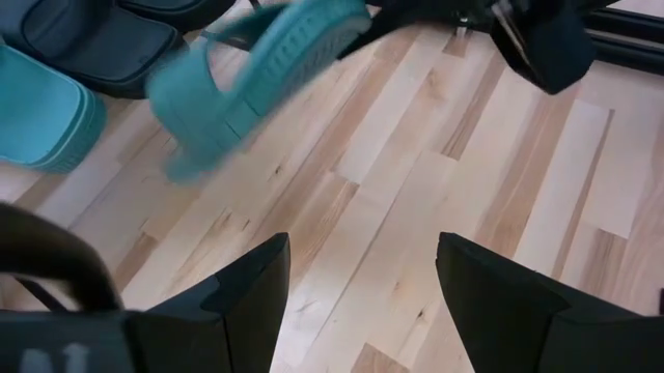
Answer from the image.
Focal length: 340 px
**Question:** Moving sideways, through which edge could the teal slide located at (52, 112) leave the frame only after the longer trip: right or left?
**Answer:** right

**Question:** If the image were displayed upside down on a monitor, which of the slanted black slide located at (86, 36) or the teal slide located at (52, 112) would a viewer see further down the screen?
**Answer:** the slanted black slide

